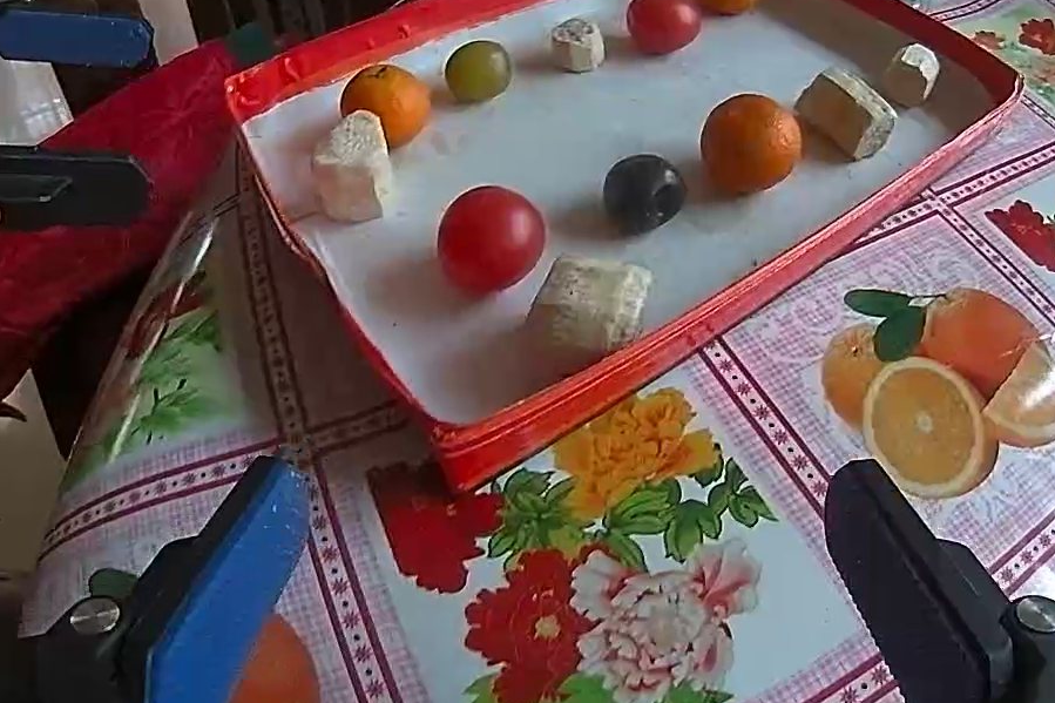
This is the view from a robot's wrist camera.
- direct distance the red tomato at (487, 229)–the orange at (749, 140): 0.096 m
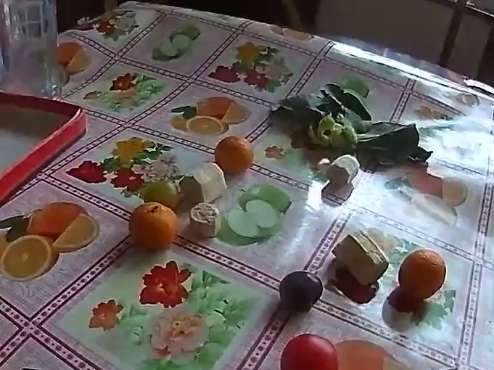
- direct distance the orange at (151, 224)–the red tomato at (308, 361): 0.143 m
